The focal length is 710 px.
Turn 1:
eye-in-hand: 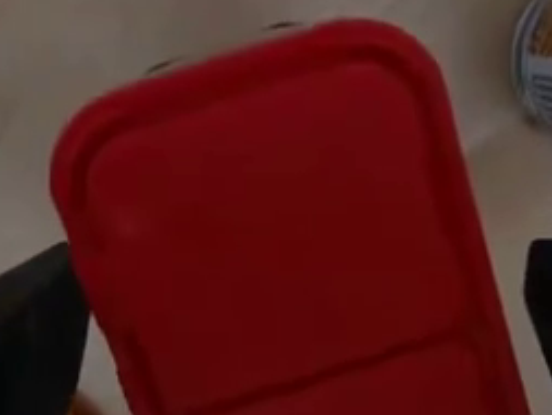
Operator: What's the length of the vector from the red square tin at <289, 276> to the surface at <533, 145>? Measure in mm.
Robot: 107 mm.
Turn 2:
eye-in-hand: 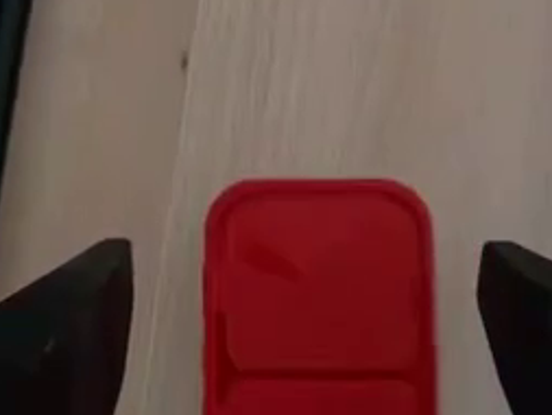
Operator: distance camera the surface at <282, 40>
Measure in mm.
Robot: 225 mm.
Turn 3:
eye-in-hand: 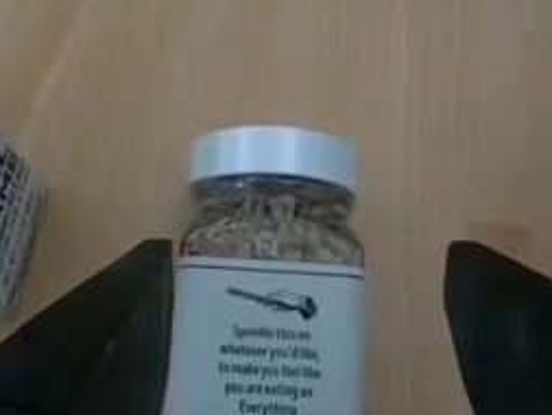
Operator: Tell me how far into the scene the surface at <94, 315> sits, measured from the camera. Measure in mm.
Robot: 79 mm.
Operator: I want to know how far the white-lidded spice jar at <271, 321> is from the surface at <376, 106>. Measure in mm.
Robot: 88 mm.
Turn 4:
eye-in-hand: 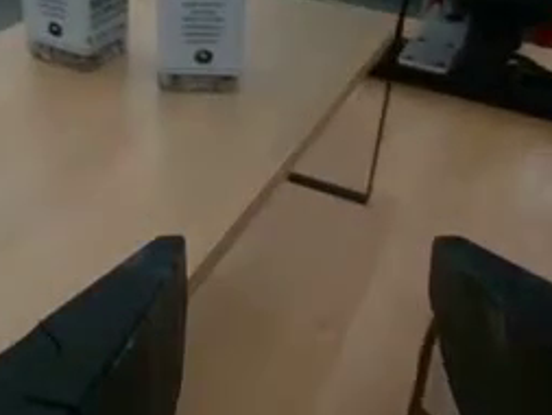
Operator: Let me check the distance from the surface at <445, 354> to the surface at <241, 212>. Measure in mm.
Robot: 181 mm.
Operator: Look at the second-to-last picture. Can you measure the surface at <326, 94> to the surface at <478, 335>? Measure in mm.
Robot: 121 mm.
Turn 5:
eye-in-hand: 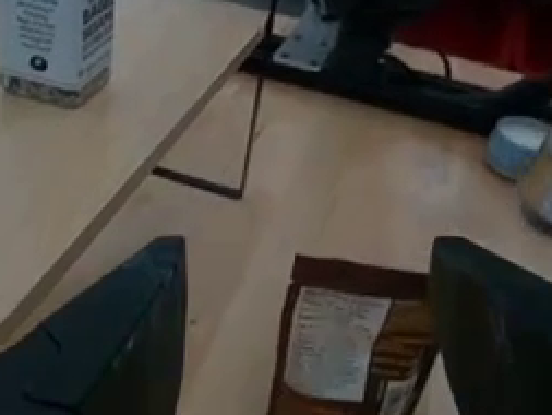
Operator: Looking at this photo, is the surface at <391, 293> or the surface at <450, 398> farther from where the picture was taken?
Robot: The surface at <450, 398>.
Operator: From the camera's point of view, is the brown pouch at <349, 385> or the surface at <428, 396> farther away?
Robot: The surface at <428, 396>.
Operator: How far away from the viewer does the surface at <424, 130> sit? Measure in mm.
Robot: 696 mm.
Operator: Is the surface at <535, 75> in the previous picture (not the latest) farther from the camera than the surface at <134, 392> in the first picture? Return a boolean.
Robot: True
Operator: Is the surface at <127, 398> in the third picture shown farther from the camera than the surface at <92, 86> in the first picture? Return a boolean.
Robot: False
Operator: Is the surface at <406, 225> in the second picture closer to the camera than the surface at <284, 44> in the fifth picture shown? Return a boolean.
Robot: True
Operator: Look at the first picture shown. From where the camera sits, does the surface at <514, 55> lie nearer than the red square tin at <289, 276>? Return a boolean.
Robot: False
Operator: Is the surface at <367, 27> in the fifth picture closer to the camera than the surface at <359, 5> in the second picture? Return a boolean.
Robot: False
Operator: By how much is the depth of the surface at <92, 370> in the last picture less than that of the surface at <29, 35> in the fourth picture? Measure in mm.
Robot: 296 mm.
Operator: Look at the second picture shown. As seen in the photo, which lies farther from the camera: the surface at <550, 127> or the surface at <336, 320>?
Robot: The surface at <550, 127>.
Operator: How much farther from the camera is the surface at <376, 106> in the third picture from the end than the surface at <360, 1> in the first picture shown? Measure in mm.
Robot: 48 mm.
